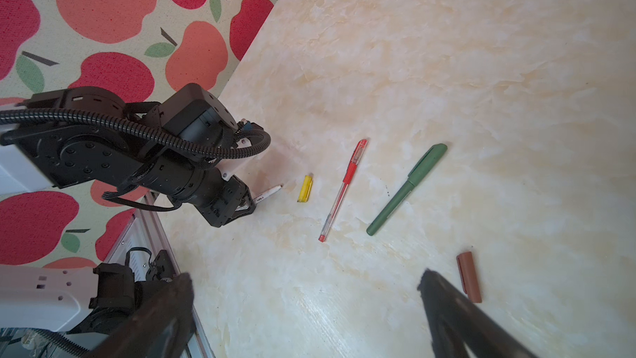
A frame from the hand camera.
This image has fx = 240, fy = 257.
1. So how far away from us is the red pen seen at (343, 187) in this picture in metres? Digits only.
0.345
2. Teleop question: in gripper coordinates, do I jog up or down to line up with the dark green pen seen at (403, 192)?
down
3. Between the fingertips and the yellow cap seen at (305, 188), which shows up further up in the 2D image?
The yellow cap seen at (305, 188).
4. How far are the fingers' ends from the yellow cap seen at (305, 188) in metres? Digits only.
0.279
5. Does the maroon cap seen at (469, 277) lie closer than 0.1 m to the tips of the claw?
No.
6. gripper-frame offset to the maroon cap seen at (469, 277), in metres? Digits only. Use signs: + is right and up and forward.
0.161, -0.119, 0.096
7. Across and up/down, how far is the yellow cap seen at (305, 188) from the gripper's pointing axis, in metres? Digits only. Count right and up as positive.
-0.002, -0.127
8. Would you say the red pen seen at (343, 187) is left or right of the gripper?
right
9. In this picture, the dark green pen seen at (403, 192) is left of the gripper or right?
right
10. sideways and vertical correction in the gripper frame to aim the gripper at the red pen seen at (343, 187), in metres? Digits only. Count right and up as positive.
0.054, -0.108
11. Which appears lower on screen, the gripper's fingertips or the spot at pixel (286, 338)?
The spot at pixel (286, 338).
